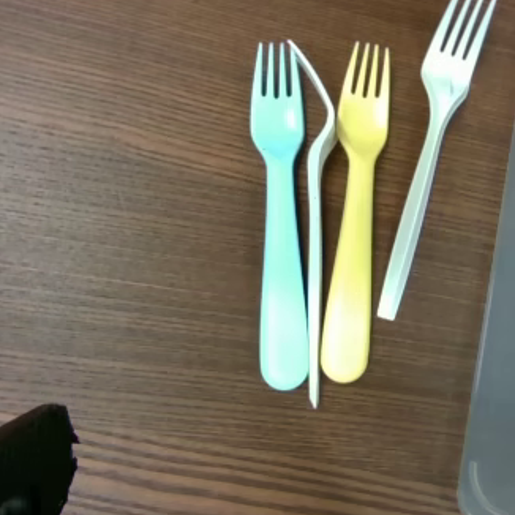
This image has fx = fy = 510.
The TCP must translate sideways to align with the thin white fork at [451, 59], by 6.7 centimetres right.
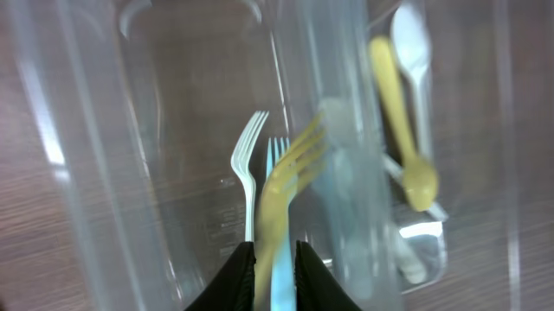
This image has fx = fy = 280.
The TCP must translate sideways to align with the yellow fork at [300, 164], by 2.0 centimetres right.
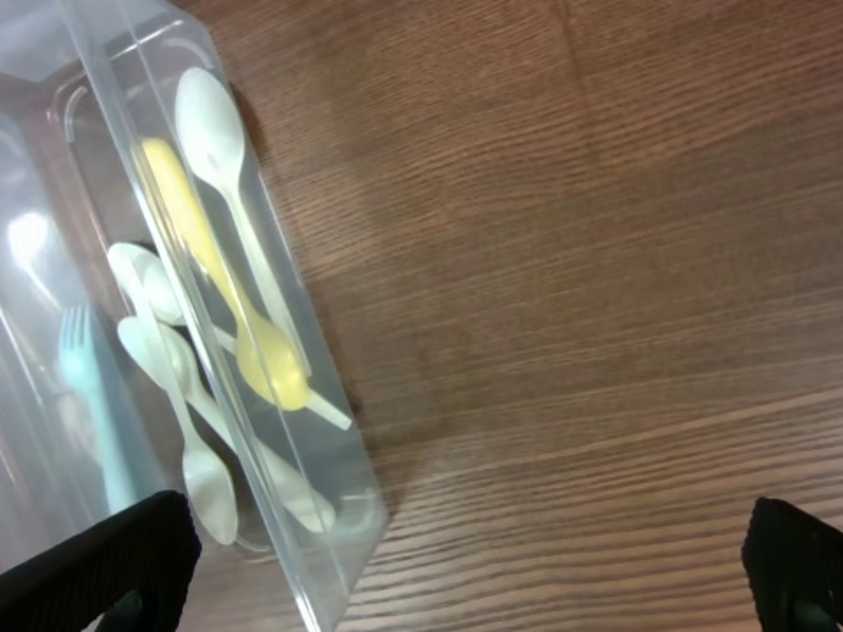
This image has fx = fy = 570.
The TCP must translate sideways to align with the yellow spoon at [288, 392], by 9.4 centimetres left.
